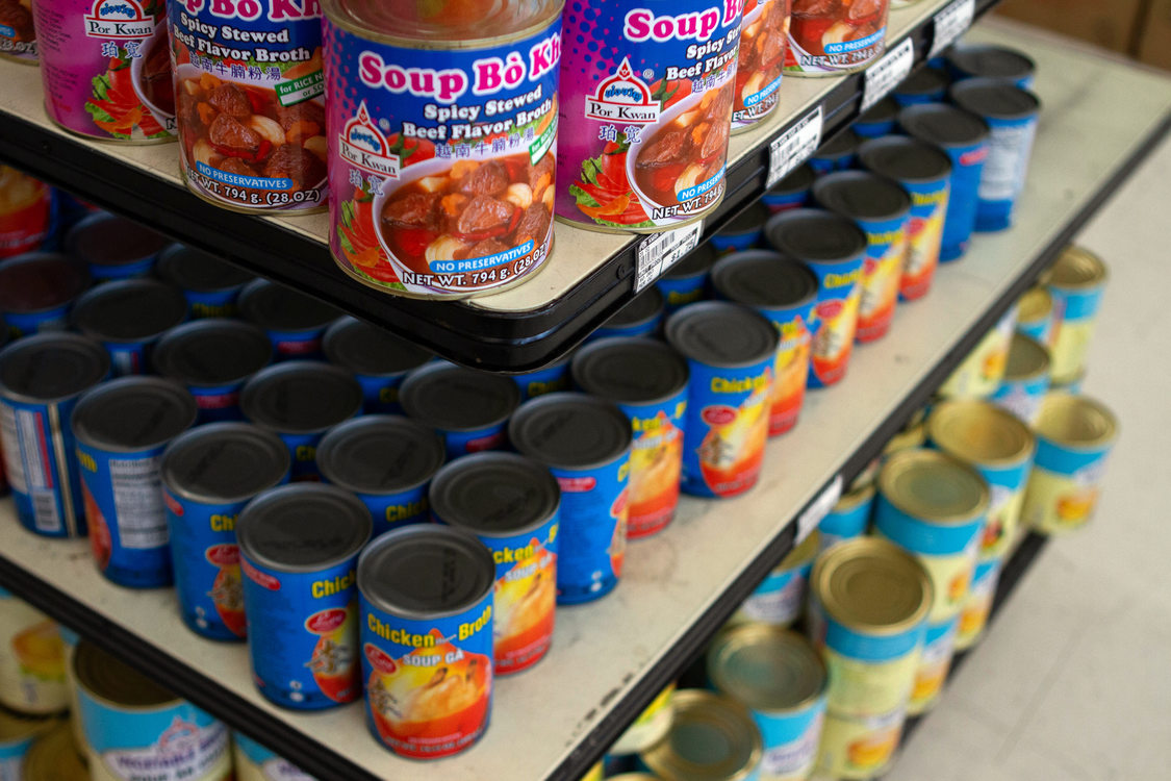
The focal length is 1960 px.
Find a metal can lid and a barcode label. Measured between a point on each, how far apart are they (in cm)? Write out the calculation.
Metal can lid: at (427, 572), depth ≈ 105.0 cm
Barcode label: at (794, 147), depth ≈ 107.3 cm
Offset across the image ≈ 30.5 cm
Depth offset = 107.3 − 105.0 = 2.3 cm
Total distance = √(offset across the image² + depth offset²) = √(30.5² + 2.3²) = 30.6 cm
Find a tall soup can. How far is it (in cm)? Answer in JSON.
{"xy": [650, 418], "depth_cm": 115.9}
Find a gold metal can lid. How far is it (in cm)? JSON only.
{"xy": [766, 669], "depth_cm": 141.0}
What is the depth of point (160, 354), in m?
1.21
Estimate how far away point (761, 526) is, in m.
1.25
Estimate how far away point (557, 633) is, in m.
1.17
